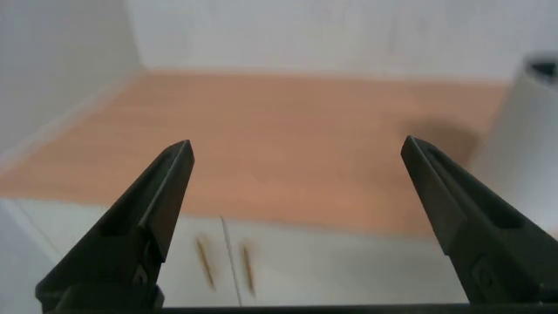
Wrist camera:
distance from camera to the cabinet doors at pixel (304,261)? Reply in plain English.
Looking through the camera, the cabinet doors at pixel (304,261) is about 49.0 centimeters away.
distance from camera to the surface at (298,223)? Reply in plain English.
Looking through the camera, the surface at (298,223) is about 40.6 centimeters away.
distance from camera to the surface at (57,194)? Reply in plain English.
Looking through the camera, the surface at (57,194) is about 46.7 centimeters away.
distance from camera to the surface at (187,296)? Reply in plain English.
Looking through the camera, the surface at (187,296) is about 66.3 centimeters away.
distance from camera to the surface at (518,64)? Reply in plain English.
Looking through the camera, the surface at (518,64) is about 79.7 centimeters away.
distance from camera to the surface at (304,126)? Reply in plain English.
Looking through the camera, the surface at (304,126) is about 61.7 centimeters away.
